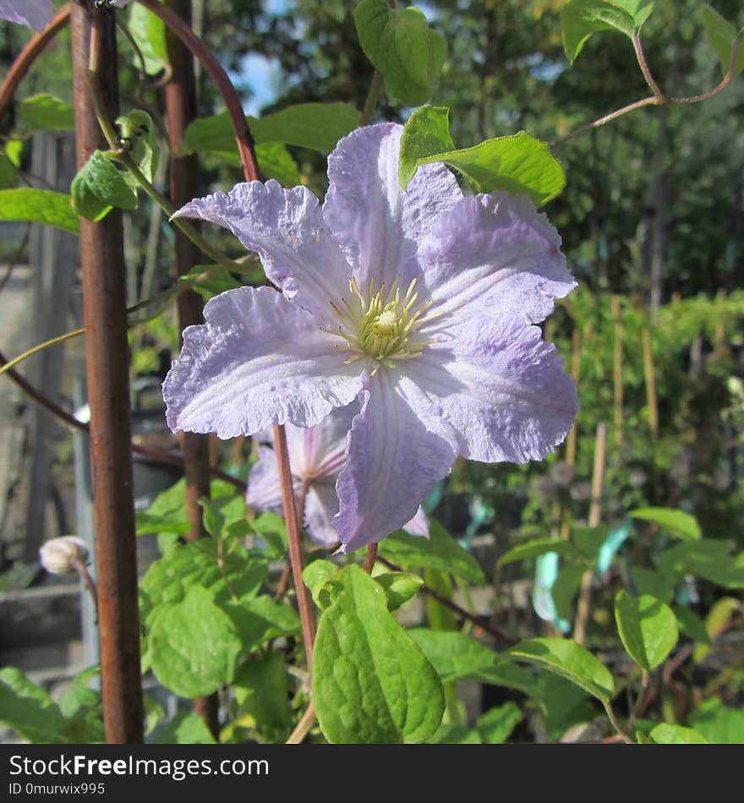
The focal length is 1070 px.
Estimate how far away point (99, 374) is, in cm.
41.2
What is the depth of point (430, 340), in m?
0.387
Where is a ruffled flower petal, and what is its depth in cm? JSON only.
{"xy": [256, 368], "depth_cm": 35.7}
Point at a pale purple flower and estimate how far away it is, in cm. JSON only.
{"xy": [383, 326], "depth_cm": 38.3}
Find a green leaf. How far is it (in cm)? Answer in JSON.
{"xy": [370, 672], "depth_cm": 36.4}
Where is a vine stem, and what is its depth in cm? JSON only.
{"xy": [456, 608], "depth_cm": 50.9}
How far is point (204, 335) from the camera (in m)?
0.348
